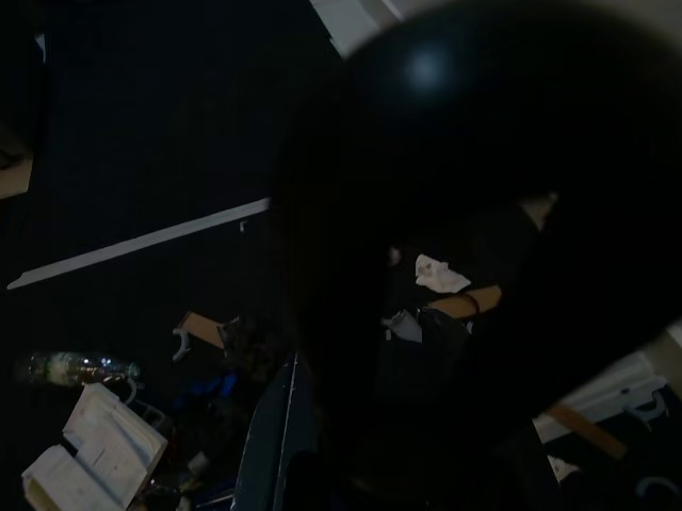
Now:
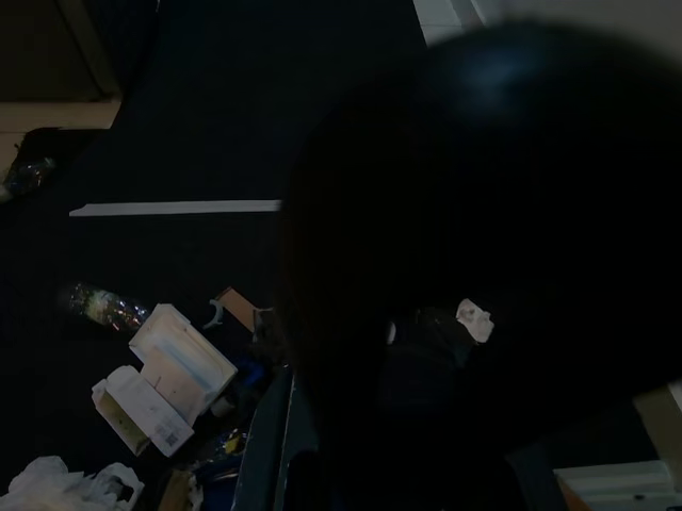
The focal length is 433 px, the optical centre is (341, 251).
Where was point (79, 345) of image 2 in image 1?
[51, 414]
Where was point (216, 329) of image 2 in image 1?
[186, 356]
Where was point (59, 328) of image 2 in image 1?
[25, 404]
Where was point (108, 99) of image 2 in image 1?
[18, 162]
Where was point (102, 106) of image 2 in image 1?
[14, 171]
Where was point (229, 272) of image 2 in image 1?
[185, 297]
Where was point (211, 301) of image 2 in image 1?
[174, 331]
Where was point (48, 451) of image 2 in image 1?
out of view
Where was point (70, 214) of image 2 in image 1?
[8, 288]
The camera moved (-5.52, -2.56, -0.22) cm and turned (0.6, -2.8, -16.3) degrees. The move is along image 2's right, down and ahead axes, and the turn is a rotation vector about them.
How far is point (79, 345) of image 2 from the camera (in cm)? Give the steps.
Match in image 1: (51, 414)
Lens distortion: small
Corrected for the turn = (51, 414) rotated by (-0.6, 2.8, 16.3) degrees = (47, 331)
Parallax in x = 47 − 79 = -32 px
Pixels from centre = 47 − 341 = -294 px
Depth = (focal length × move right − pixels from centre × move ahead) ÷ parallax = (433 × (-5.52) − (-294) × (-0.22)) ÷ (-32) = (-2390.16 − 64.68) ÷ (-32) = -2454.84 ÷ (-32) = 76.7 cm
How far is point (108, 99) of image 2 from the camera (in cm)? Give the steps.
Match in image 1: (18, 162)
Lens distortion: small
Corrected for the turn = (18, 162) rotated by (-0.6, 2.8, 16.3) degrees = (86, 88)
Parallax in x = 86 − 108 = -22 px
Pixels from centre = 86 − 341 = -255 px
Depth = (focal length × move right − pixels from centre × move ahead) ÷ parallax = (433 × (-5.52) − (-255) × (-0.22)) ÷ (-22) = (-2390.16 − 56.1) ÷ (-22) = -2446.26 ÷ (-22) = 111.2 cm
